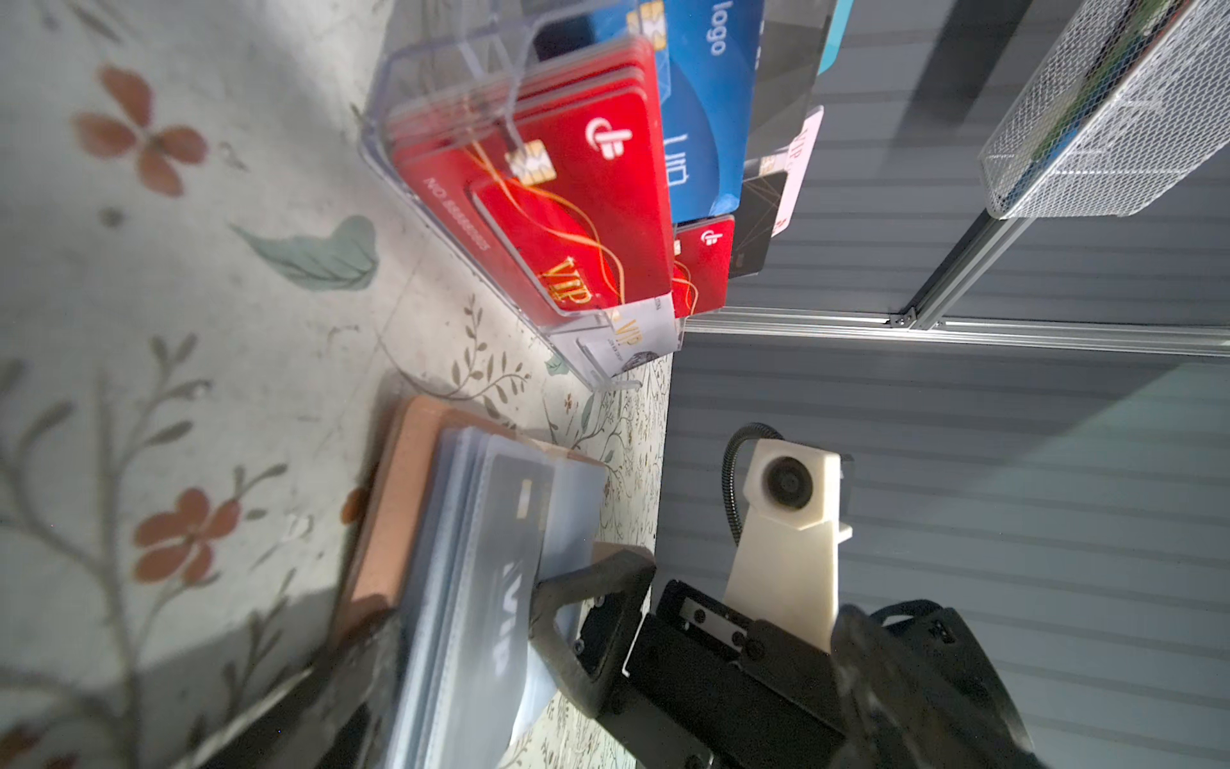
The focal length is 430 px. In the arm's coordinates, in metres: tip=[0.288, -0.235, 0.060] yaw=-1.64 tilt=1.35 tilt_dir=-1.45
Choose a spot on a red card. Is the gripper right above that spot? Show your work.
Red card: pixel (706, 238)
Going straight down, the gripper lands at: (448, 605)
Gap right in the picture ≈ 0.130 m
Gap up in the picture ≈ 0.081 m
Picture right, in the arm's axes = (cos(yaw), sin(yaw)) = (cos(-1.64), sin(-1.64)) = (-0.069, -0.998)
Picture up, in the arm's axes = (-sin(yaw), cos(yaw)) = (0.998, -0.069)
Move = gap right · picture right + gap up · picture up = 0.130 · (-0.069, -0.998) + 0.081 · (0.998, -0.069) = (0.072, -0.135) m
Goal = tip + move = (0.288, -0.235) + (0.072, -0.135) = (0.360, -0.370) m
Distance to move = √(0.072² + (-0.135)²) = 0.153 m
Lined up (within 0.02 m)? 0.153 ≥ 0.02, so no
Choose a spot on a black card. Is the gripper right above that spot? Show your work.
Black card: pixel (762, 188)
Going straight down, the gripper lands at: (448, 605)
Gap right in the picture ≈ 0.146 m
Gap up in the picture ≈ 0.102 m
Picture right, in the arm's axes = (cos(yaw), sin(yaw)) = (cos(-1.64), sin(-1.64)) = (-0.069, -0.998)
Picture up, in the arm's axes = (-sin(yaw), cos(yaw)) = (0.998, -0.069)
Move = gap right · picture right + gap up · picture up = 0.146 · (-0.069, -0.998) + 0.102 · (0.998, -0.069) = (0.092, -0.153) m
Goal = tip + move = (0.288, -0.235) + (0.092, -0.153) = (0.380, -0.388) m
Distance to move = √(0.092² + (-0.153)²) = 0.179 m
Lined up (within 0.02 m)? 0.179 ≥ 0.02, so no
